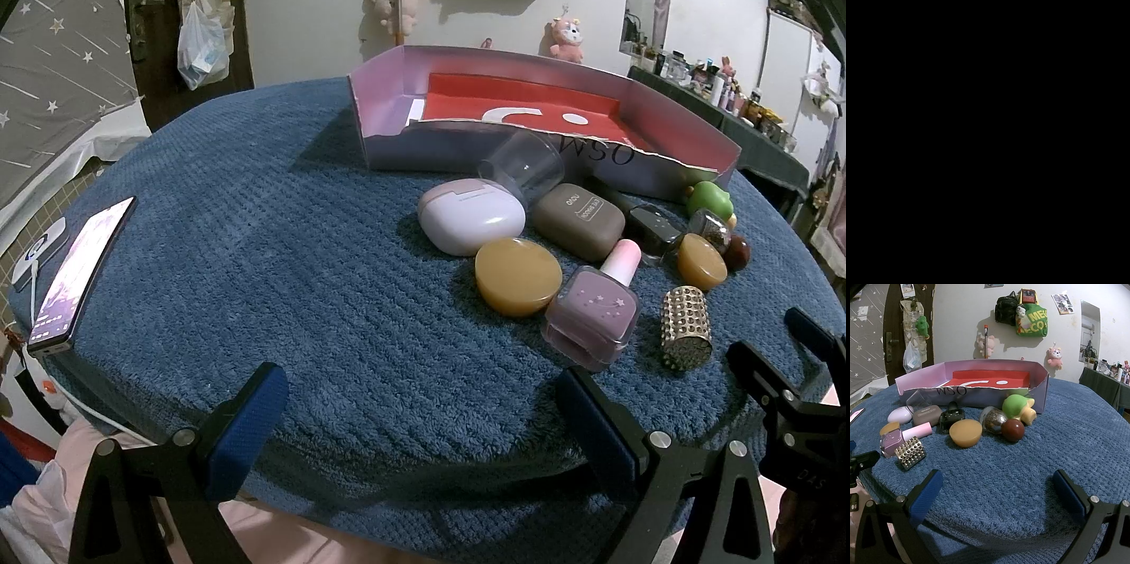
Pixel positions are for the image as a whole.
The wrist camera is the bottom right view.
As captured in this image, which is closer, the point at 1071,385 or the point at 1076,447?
the point at 1076,447

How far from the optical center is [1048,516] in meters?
0.074

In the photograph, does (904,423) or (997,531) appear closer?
(997,531)

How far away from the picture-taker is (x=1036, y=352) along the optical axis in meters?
1.253

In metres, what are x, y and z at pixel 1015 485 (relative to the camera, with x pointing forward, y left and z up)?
(0.102, -0.021, -0.052)

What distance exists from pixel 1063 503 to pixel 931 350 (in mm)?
1770

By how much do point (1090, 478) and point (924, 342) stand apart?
1.597 metres

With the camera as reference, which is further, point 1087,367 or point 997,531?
point 1087,367

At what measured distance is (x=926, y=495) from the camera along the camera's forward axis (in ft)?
0.241

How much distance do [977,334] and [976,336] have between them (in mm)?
29

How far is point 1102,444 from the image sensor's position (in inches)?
5.29

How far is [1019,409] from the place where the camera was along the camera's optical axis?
0.166 meters

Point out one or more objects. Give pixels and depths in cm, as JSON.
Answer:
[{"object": "blue towel", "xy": [1019, 456], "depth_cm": 13.2}]

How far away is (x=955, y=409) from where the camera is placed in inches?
8.00

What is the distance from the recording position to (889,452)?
0.422 feet

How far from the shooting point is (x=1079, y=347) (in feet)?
3.591

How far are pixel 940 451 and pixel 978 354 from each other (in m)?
1.472

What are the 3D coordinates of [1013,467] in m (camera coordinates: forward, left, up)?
(0.119, -0.022, -0.042)
